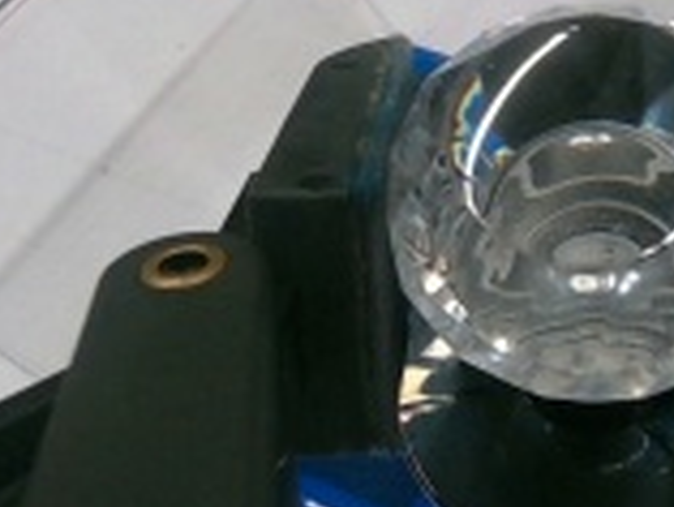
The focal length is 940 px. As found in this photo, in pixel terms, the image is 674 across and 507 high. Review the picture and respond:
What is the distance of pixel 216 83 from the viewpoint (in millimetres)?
316

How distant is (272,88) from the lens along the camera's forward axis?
0.309 metres

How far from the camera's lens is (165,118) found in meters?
0.314

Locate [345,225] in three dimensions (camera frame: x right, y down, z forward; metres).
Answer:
(0.001, -0.002, 0.079)

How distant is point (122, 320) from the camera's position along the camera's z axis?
0.248ft

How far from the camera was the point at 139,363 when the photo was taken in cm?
7.1

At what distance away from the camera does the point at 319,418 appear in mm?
88

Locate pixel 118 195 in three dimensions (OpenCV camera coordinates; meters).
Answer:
(-0.064, -0.018, 0.301)

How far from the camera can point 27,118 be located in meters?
0.226

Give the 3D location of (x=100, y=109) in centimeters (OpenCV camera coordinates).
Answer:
(-5.6, -3.6, 24.1)

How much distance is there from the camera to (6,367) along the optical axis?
0.917 ft

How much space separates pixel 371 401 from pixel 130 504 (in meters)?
0.031

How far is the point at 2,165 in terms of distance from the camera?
0.737 feet
